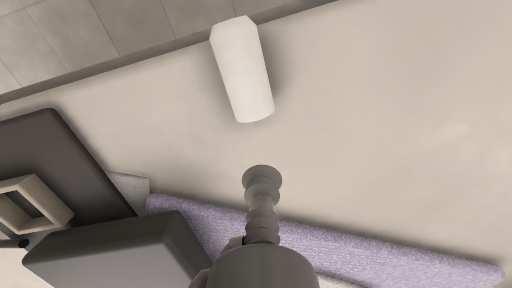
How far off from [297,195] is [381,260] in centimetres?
21.9

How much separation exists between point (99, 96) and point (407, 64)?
391 mm

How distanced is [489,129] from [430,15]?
18.9cm

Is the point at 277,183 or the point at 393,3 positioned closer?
the point at 277,183

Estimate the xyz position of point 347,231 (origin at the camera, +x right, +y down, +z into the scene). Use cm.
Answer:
(17.7, 16.9, 38.4)

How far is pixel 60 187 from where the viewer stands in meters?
0.323

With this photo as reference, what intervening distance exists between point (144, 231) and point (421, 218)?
18.46 inches

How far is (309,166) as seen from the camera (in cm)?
31.2

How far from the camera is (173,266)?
0.298 meters

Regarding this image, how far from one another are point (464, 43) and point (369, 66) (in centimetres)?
10.2

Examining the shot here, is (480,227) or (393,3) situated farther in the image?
(480,227)

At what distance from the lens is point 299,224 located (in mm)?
362

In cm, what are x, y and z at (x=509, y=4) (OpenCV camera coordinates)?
(26.2, -14.4, 20.6)

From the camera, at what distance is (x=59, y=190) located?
0.326 meters

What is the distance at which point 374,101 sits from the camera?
259 mm

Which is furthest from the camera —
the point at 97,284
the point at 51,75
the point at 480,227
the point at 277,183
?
the point at 51,75

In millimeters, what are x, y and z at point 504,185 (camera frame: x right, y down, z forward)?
(400, 67, 320)

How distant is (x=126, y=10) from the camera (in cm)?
87.6

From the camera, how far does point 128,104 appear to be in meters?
0.270

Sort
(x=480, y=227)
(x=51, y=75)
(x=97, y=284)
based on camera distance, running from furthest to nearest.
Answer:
1. (x=51, y=75)
2. (x=480, y=227)
3. (x=97, y=284)

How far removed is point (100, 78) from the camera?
25.8cm

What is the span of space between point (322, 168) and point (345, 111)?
0.314 ft
